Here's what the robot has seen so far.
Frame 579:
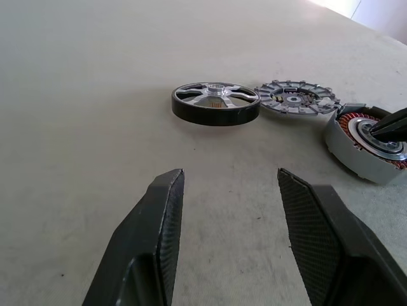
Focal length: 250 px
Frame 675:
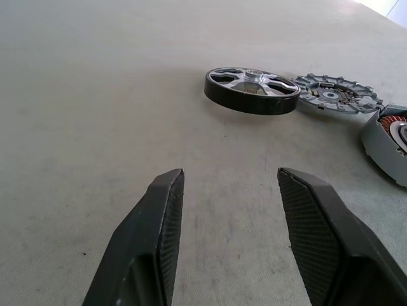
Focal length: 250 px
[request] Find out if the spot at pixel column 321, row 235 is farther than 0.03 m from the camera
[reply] yep
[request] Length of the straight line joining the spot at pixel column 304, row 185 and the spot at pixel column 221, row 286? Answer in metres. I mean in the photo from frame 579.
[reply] about 0.099 m
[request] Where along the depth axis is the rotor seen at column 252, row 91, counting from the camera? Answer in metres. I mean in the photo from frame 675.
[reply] about 0.210 m
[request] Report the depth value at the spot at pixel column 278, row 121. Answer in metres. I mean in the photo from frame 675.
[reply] about 0.238 m
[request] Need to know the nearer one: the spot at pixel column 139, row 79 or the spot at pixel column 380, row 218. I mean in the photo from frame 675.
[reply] the spot at pixel column 380, row 218
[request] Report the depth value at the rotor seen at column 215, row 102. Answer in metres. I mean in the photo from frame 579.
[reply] about 0.231 m
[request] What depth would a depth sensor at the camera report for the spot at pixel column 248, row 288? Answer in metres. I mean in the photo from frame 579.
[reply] about 0.150 m
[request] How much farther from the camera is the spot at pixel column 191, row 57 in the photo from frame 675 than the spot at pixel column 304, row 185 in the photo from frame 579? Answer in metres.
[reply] 0.199 m
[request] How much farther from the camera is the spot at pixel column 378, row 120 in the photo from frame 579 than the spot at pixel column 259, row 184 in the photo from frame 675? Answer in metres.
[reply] 0.072 m
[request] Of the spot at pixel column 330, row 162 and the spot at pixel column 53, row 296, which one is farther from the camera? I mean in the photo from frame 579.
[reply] the spot at pixel column 330, row 162
